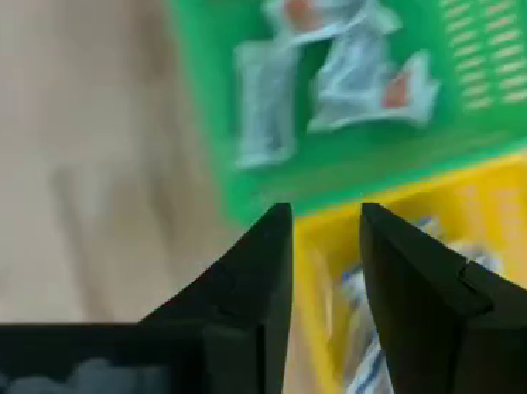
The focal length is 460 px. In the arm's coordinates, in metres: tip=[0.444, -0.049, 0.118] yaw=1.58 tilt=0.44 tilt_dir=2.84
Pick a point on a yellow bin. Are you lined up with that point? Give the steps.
Yellow bin: pixel (485, 199)
Going straight down, the gripper lands at: (278, 202)
Gap right in the picture ≈ 0.101 m
Gap up in the picture ≈ 0.002 m
Picture right, in the arm's axes = (cos(yaw), sin(yaw)) = (cos(1.58), sin(1.58)) = (-0.009, 1.000)
Picture up, in the arm's axes = (-sin(yaw), cos(yaw)) = (-1.000, -0.009)
Move = gap right · picture right + gap up · picture up = 0.101 · (-0.009, 1.000) + 0.002 · (-1.000, -0.009) = (-0.003, 0.101) m
Target = tip + move = (0.444, -0.049) + (-0.003, 0.101) = (0.441, 0.052) m
Distance to move = √((-0.003)² + 0.101²) = 0.101 m
Lined up (within 0.02 m)? 0.101 ≥ 0.02, so no
